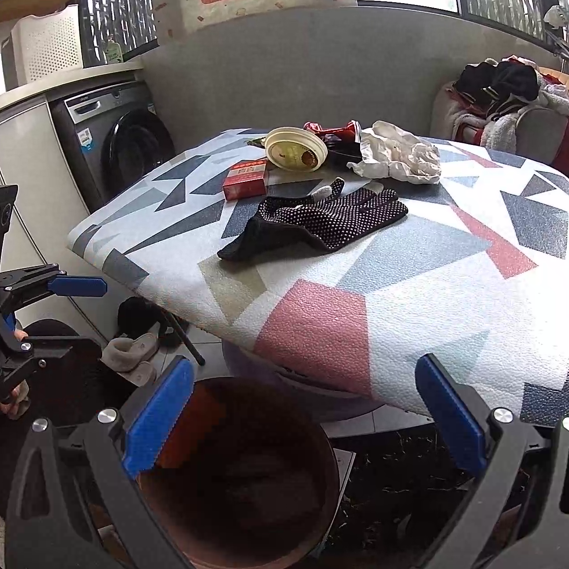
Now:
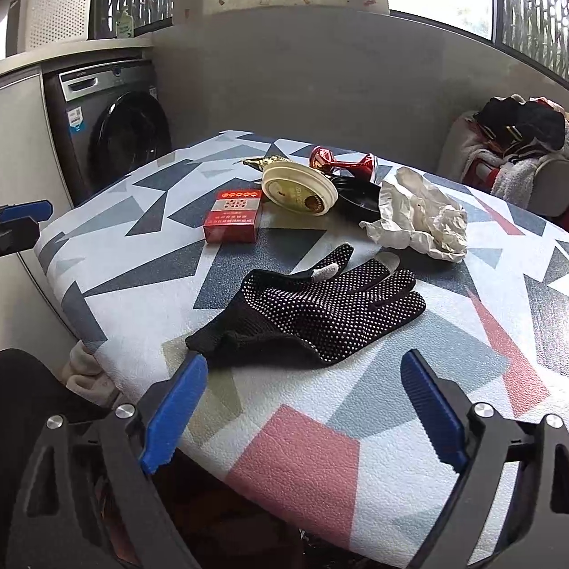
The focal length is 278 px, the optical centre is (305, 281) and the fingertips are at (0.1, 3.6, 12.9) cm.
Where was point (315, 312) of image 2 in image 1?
[316, 215]
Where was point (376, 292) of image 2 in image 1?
[365, 204]
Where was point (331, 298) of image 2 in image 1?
[330, 209]
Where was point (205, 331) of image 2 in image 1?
[233, 242]
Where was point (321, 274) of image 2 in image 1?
[319, 193]
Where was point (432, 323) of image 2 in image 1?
[416, 221]
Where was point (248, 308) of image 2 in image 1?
[264, 221]
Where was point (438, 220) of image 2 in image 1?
[412, 156]
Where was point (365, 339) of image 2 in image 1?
[360, 231]
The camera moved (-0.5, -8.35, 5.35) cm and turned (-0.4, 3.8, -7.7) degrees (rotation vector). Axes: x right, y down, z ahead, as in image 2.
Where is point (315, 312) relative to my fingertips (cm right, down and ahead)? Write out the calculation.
In image 1: (316, 215)
Lens distortion: small
With the camera's turn undone = (316, 215) rotated by (0.4, -3.8, 7.7) degrees = (306, 214)
Disparity in y = 214 - 312 = -98 px
Pixels from centre = 214 - 281 = -67 px
Depth = (focal length × move down - pixels from centre × move ahead) / disparity = (278 × (-8.35) - (-67) × 5.35) / (-98) = (-2321.3 - (-358.45)) / (-98) = -1962.85 / (-98) = 20.0 cm
Right of the camera = (x - centre x) × depth / focal length = (315 - 305) × 20.0 / 278 = 0.7 cm
Down from the camera = (y - centre y) × depth / focal length = (312 - 281) × 20.0 / 278 = 2.2 cm
Offset = (right, down, depth) - fingertips = (0.7, 2.2, 20.0) - (0.1, 3.6, 12.9) = (0.6, -1.4, 7.1) cm
Would closing now pinch that exact spot? no
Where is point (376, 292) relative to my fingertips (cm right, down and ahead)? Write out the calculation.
In image 1: (365, 204)
Lens distortion: small
With the camera's turn undone = (365, 204) rotated by (0.4, -3.8, 7.7) degrees = (356, 210)
Disparity in y = 210 - 292 = -82 px
Pixels from centre = 210 - 281 = -71 px
Depth = (focal length × move down - pixels from centre × move ahead) / disparity = (278 × (-8.35) - (-71) × 5.35) / (-82) = (-2321.3 - (-379.85)) / (-82) = -1941.45 / (-82) = 23.7 cm
Right of the camera ≈ 6.2 cm
Down from the camera ≈ 1.0 cm
Offset = (right, down, depth) - fingertips = (6.2, 1.0, 23.7) - (0.1, 3.6, 12.9) = (6.1, -2.6, 10.8) cm
Would closing now pinch that exact spot? no
